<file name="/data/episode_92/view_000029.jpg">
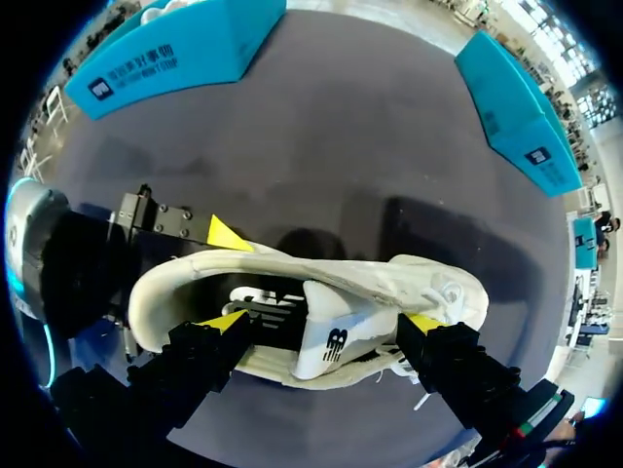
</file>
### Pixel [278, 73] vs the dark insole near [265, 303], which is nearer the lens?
The dark insole near [265, 303]

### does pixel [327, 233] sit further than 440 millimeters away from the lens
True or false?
False

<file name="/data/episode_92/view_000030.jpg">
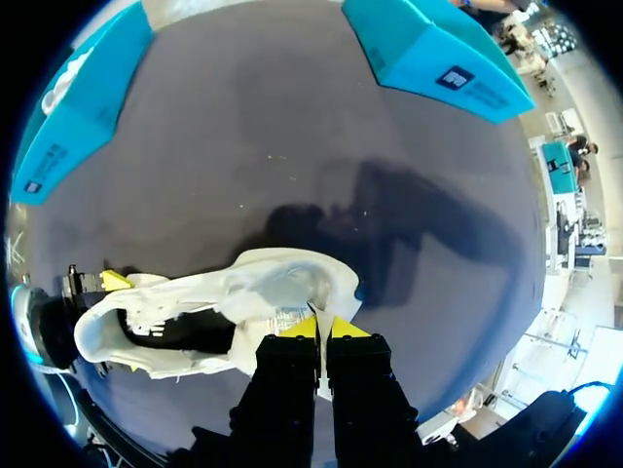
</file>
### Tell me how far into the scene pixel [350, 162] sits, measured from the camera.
About 225 millimeters

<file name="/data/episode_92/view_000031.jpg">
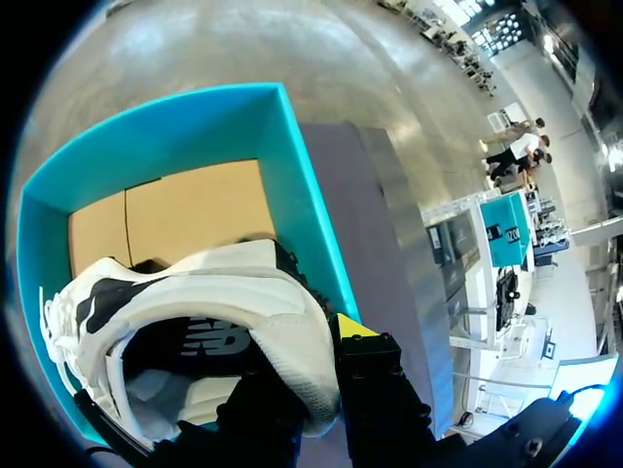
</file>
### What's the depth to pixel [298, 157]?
About 153 millimeters

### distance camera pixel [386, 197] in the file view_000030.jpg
About 235 millimeters

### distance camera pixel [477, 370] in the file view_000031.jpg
About 1560 millimeters

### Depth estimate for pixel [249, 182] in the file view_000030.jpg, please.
About 200 millimeters

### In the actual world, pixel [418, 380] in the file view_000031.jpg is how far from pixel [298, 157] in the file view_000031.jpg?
About 481 millimeters

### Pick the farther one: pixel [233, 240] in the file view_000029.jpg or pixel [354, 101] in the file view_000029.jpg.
Pixel [354, 101] in the file view_000029.jpg

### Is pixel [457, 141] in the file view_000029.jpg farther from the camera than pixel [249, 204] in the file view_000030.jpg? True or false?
True

